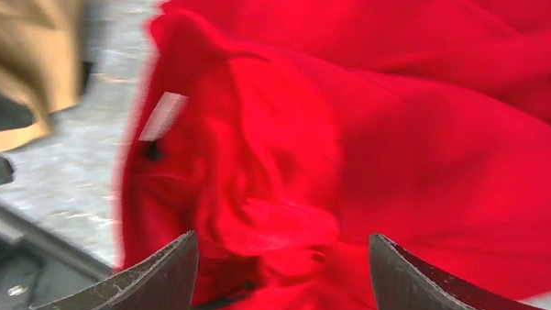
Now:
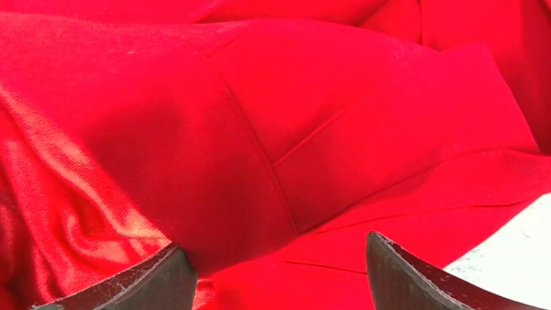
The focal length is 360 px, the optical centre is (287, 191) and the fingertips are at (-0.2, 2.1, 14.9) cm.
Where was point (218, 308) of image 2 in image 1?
[323, 277]
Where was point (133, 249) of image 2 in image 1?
[280, 212]
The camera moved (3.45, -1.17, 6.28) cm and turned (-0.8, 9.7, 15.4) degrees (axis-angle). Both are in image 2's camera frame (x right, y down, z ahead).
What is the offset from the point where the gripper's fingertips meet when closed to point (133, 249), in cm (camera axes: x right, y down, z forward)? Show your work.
Match in image 1: (280, 212)
Lens distortion: small
Corrected for the turn = (280, 212) rotated by (0.8, -9.7, -15.4) degrees = (224, 217)
Parallax in x = 224 − 133 = 91 px
Pixels from centre = 224 − 287 = -63 px
Depth = (focal length × move right − pixels from centre × move ahead) / parallax = (360 × 3.45 − (-63) × 6.28) / 91 = (1242 − (-395.64)) / 91 = 1637.64 / 91 = 18.0 cm
Right of the camera = (x − centre x) × depth / focal length = (133 − 287) × 18.0 / 360 = -7.7 cm
Down from the camera = (y − centre y) × depth / focal length = (249 − 191) × 18.0 / 360 = 2.9 cm
Offset = (right, down, depth) − fingertips = (-7.7, 2.9, 18.0) − (-0.2, 2.1, 14.9) = (-7.5, 0.8, 3.1) cm
Would closing now pinch that exact spot? no
